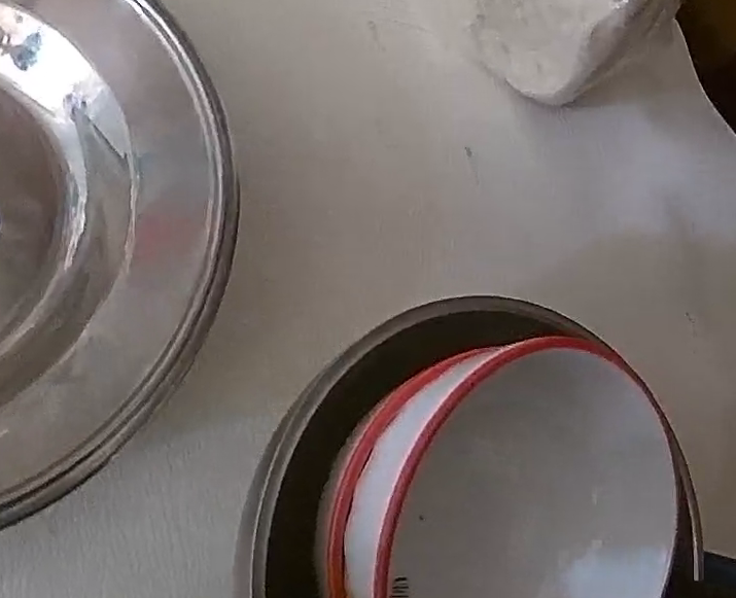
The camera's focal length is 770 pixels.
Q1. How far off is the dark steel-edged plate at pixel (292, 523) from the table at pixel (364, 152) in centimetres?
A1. ~13.4 cm

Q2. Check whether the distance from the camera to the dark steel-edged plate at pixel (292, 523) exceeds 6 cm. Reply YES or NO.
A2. YES

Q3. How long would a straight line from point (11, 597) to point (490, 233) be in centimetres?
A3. Around 17.8 cm, point to point.

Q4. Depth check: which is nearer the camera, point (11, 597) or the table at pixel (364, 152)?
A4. I'd say point (11, 597).

